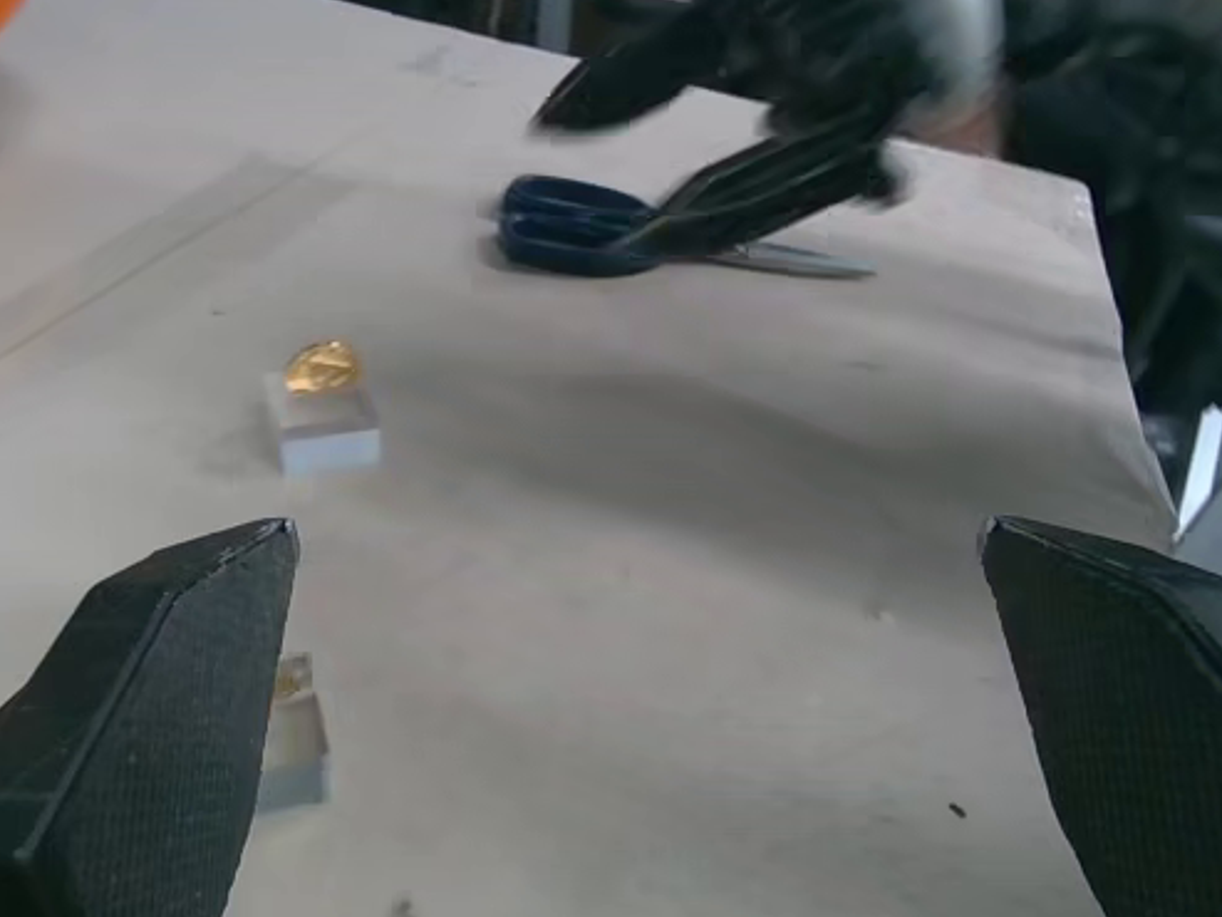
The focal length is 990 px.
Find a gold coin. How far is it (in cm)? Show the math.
Location: (328, 368)
Opposite edges: (286, 374), (357, 360)
Apparent size = √((357 - 286)² + (374 - 360)²) = 72 px
Physical size ≈ 2.1 cm
Distance = focal length · physical size / apparent size = 990 · 2.1 / 72 = 28.9 cm
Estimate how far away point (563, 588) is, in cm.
26.7
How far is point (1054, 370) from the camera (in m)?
0.400
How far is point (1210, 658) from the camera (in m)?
0.067
